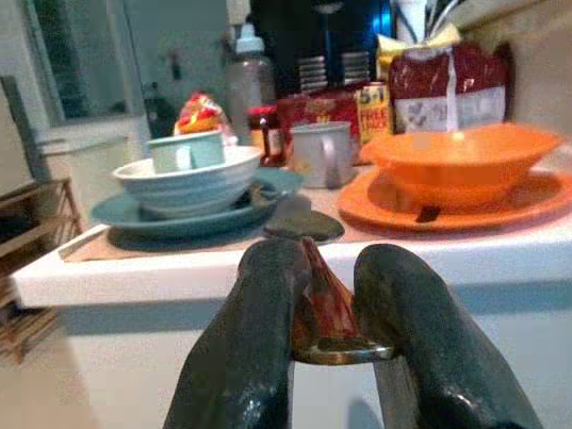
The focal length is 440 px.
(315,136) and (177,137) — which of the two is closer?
(177,137)

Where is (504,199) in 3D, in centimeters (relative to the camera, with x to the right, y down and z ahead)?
(20.2, -1.4, 39.5)

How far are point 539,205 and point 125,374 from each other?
16.22 inches

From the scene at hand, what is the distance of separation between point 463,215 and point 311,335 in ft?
1.09

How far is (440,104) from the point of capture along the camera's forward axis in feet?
2.03

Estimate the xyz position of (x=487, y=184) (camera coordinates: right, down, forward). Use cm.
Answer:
(17.0, -2.5, 36.1)

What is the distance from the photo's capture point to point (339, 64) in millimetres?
838

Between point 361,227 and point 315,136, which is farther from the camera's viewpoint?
point 315,136

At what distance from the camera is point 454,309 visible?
70 millimetres

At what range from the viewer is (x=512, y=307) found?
13.80 inches

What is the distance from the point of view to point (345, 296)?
99 millimetres

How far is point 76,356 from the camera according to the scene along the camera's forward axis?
429 mm

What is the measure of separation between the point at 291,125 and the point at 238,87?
156mm

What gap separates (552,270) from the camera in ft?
1.05

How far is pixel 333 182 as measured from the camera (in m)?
0.55

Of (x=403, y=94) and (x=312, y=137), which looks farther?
(x=403, y=94)

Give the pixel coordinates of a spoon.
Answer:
(332, 312)

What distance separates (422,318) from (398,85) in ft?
2.05
